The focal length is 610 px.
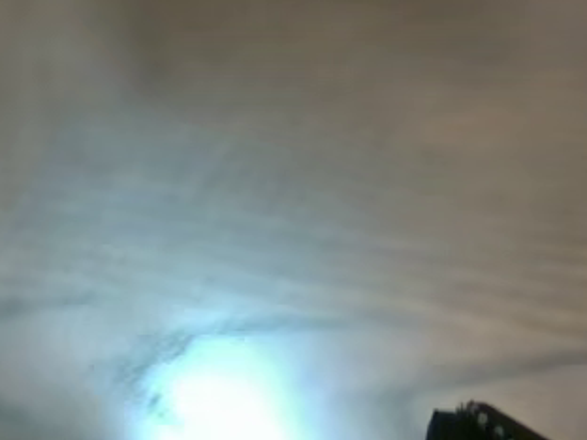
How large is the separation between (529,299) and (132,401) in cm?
16.5

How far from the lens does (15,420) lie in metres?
0.24

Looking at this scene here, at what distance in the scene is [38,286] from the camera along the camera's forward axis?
0.23m

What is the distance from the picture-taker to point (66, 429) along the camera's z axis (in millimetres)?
245

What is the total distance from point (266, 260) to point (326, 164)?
0.04 meters

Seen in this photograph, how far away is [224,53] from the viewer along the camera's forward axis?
22.1 cm

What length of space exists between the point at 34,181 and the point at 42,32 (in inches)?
2.16

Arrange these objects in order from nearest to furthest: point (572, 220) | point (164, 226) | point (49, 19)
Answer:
point (49, 19), point (164, 226), point (572, 220)

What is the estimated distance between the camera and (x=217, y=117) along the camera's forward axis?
225mm

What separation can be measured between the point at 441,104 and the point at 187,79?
3.70 inches

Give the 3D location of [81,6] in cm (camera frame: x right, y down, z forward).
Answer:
(-7.5, -7.6, 20.9)

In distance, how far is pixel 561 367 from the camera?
0.27 metres

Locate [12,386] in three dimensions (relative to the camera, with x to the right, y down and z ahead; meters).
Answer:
(-0.116, 0.069, 0.238)

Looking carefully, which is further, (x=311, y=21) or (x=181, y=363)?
(x=181, y=363)

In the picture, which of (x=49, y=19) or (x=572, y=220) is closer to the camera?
(x=49, y=19)

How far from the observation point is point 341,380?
0.26 metres

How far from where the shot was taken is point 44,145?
218 millimetres

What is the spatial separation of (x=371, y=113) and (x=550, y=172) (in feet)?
0.24

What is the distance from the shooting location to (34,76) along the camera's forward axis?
212 mm

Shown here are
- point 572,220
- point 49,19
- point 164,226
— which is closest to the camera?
point 49,19

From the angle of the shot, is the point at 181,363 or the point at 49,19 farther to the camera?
the point at 181,363

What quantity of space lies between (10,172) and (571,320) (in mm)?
229

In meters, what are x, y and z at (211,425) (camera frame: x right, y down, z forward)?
(-0.035, 0.087, 0.255)
